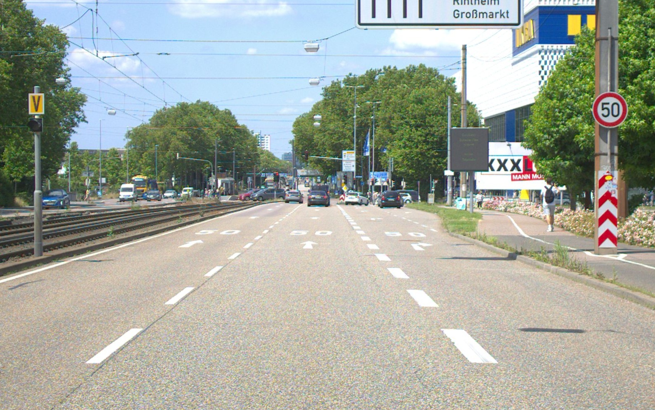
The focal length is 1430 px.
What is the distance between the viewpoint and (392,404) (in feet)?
34.2

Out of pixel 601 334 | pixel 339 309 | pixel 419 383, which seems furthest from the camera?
pixel 339 309

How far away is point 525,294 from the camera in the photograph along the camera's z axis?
2126cm

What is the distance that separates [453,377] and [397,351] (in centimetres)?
171

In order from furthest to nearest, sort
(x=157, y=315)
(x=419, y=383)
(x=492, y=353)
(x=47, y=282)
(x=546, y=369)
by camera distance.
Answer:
(x=47, y=282) > (x=157, y=315) > (x=492, y=353) > (x=546, y=369) > (x=419, y=383)

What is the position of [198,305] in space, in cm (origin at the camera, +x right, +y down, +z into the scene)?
(-166, 129, 1845)

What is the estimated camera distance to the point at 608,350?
14.2 meters

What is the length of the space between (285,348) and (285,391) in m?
2.78

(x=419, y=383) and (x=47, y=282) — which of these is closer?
(x=419, y=383)

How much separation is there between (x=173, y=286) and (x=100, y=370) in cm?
988

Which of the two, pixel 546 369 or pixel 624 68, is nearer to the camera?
pixel 546 369

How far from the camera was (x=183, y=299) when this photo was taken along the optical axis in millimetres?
19039

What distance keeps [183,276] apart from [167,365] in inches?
467

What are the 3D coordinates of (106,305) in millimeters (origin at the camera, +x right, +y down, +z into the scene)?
(-2820, 1272, 18217)

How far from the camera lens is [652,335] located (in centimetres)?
1577

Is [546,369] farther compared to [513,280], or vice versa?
[513,280]

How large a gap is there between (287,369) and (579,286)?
12.2m

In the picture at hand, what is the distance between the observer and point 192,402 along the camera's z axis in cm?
1044

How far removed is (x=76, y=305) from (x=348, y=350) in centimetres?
563

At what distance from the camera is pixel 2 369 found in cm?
1208

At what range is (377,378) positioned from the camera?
38.5 ft

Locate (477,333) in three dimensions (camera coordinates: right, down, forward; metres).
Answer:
(1.63, 1.38, 15.51)

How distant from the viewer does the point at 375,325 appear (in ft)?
53.1
